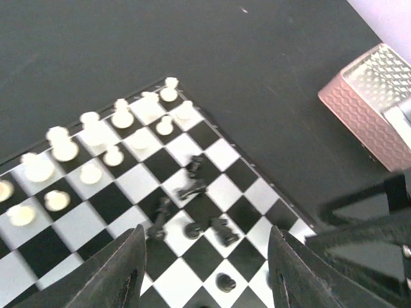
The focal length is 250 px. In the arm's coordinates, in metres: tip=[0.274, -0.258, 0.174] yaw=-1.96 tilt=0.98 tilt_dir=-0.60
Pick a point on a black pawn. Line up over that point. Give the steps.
Black pawn: at (225, 281)
Where the gripper would land: (159, 269)
Gap right in the picture ≈ 0.059 m
Gap up in the picture ≈ -0.008 m
Picture right, in the arm's axes = (cos(yaw), sin(yaw)) = (cos(-1.96), sin(-1.96)) = (-0.379, -0.925)
Picture up, in the arm's axes = (-sin(yaw), cos(yaw)) = (0.925, -0.379)
Move = gap right × picture right + gap up × picture up = 0.059 × (-0.379, -0.925) + (-0.008) × (0.925, -0.379) = (-0.030, -0.052) m
New position = tip + move = (0.274, -0.258) + (-0.030, -0.052) = (0.244, -0.310) m
Distance to move = √((-0.030)² + (-0.052)²) = 0.060 m
Lined up before moving (within 0.02 m)? 0.060 ≥ 0.02, so no
